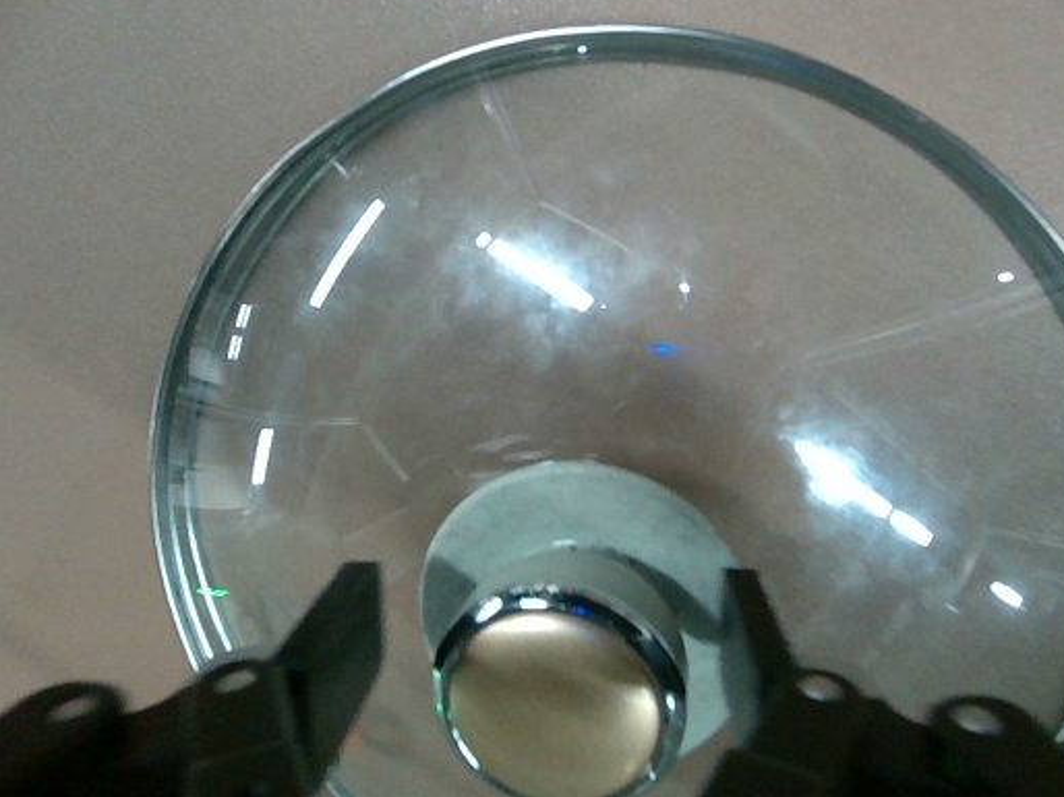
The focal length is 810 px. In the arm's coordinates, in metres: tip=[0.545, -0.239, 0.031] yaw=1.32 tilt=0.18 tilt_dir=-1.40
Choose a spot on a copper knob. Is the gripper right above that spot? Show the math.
Copper knob: at (562, 690)
Spot straight below the gripper: (550, 629)
Offset right in the image ~ 0.008 m
Offset up in the image ~ 0.004 m
Image right, in the arm's axes = (cos(yaw), sin(yaw)) = (cos(1.32), sin(1.32)) = (0.248, 0.969)
Image up, in the arm's axes = (-sin(yaw), cos(yaw)) = (-0.969, 0.248)
Move = offset right * image right + offset up * image up = 0.008 * (0.248, 0.969) + 0.004 * (-0.969, 0.248) = (-0.002, 0.009) m
Target = tip + move = (0.545, -0.239) + (-0.002, 0.009) = (0.543, -0.230) m
Length of the move = sqrt((-0.002)**2 + 0.009**2) = 0.009 m
Lined up (within 0.02 m)? 0.009 < 0.02, so yes
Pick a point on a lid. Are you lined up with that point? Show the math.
Lid: at (657, 297)
Spot straight below the gripper: (550, 629)
Offset right in the image ~ 0.019 m
Offset up in the image ~ 0.065 m
Image right, in the arm's axes = (cos(yaw), sin(yaw)) = (cos(1.32), sin(1.32)) = (0.248, 0.969)
Image up, in the arm's axes = (-sin(yaw), cos(yaw)) = (-0.969, 0.248)
Move = offset right * image right + offset up * image up = 0.019 * (0.248, 0.969) + 0.065 * (-0.969, 0.248) = (-0.058, 0.035) m
Target = tip + move = (0.545, -0.239) + (-0.058, 0.035) = (0.487, -0.204) m
Length of the move = sqrt((-0.058)**2 + 0.035**2) = 0.068 m
Lined up (within 0.02 m)? 0.068 >= 0.02, so no
